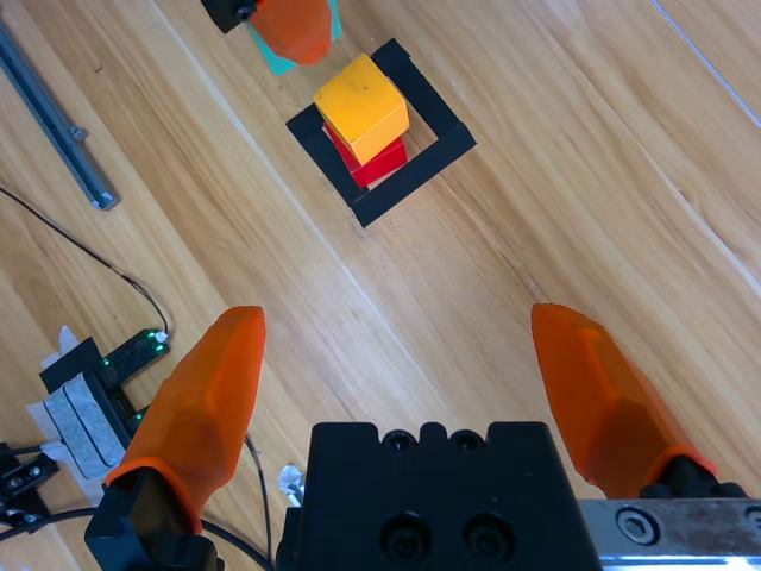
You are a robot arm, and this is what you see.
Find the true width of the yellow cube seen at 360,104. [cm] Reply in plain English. I'd say 4.2 centimeters.
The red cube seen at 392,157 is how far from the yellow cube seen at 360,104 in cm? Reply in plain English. Around 6.1 centimeters.
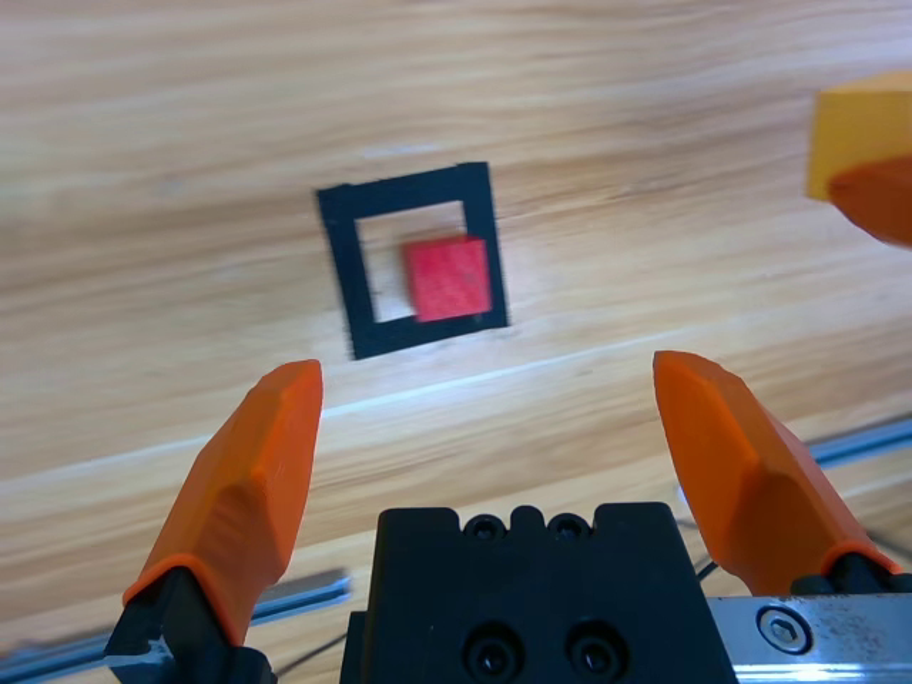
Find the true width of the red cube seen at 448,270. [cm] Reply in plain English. I'd say 4.4 centimeters.
